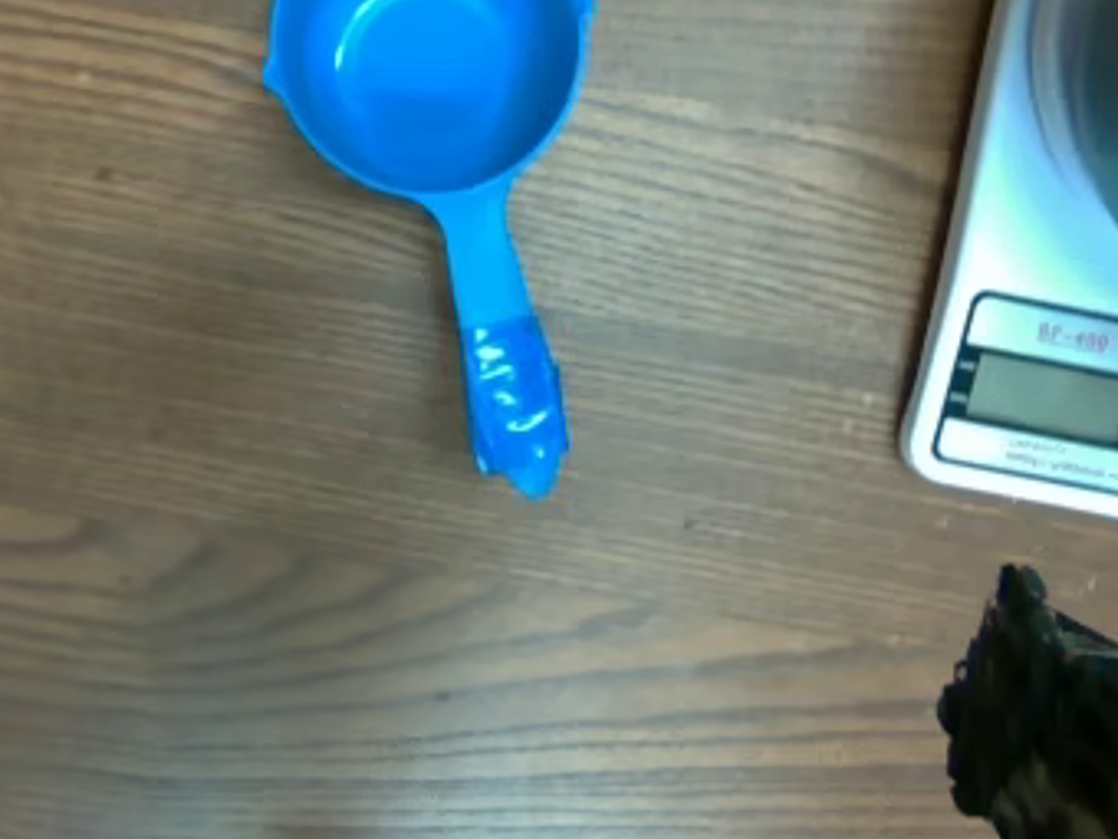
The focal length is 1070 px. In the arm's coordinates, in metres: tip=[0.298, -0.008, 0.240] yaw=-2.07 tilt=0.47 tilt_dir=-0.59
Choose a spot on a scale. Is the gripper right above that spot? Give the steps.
Scale: at (1106, 403)
Spot straight below the gripper: (435, 386)
Gap right in the picture: about 0.209 m
Gap up in the picture: about -0.001 m
Picture right, in the arm's axes = (cos(yaw), sin(yaw)) = (cos(-2.07), sin(-2.07)) = (-0.479, -0.878)
Picture up, in the arm's axes = (-sin(yaw), cos(yaw)) = (0.878, -0.479)
Move = gap right * picture right + gap up * picture up = 0.209 * (-0.479, -0.878) + (-0.001) * (0.878, -0.479) = (-0.101, -0.183) m
New position = tip + move = (0.298, -0.008) + (-0.101, -0.183) = (0.197, -0.191) m
Distance to move = sqrt((-0.101)^2 + (-0.183)^2) = 0.209 m
Lined up (within 0.02 m)? 0.209 >= 0.02, so no
